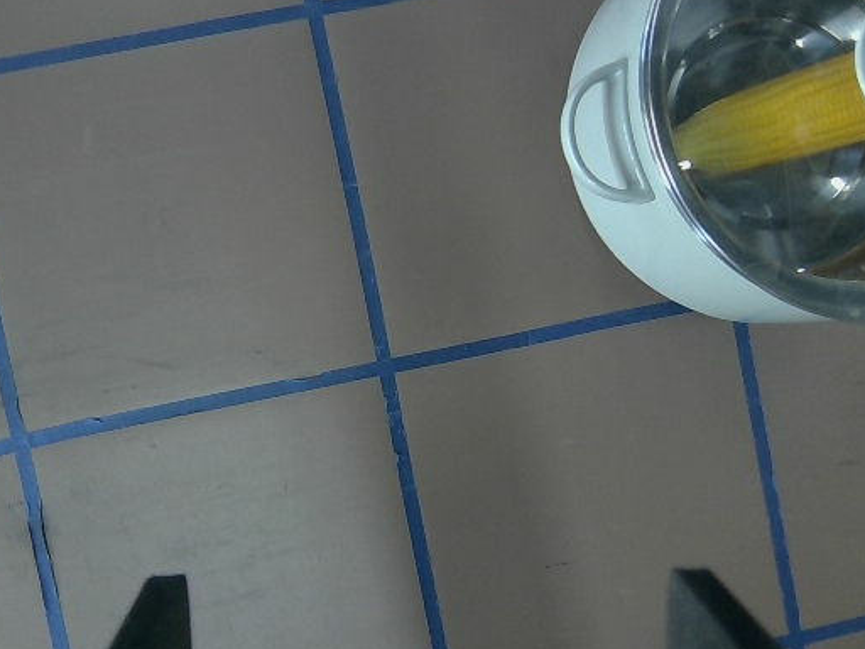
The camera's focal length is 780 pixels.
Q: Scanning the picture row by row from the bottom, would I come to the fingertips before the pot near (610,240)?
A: Yes.
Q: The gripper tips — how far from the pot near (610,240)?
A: 14.3 in.
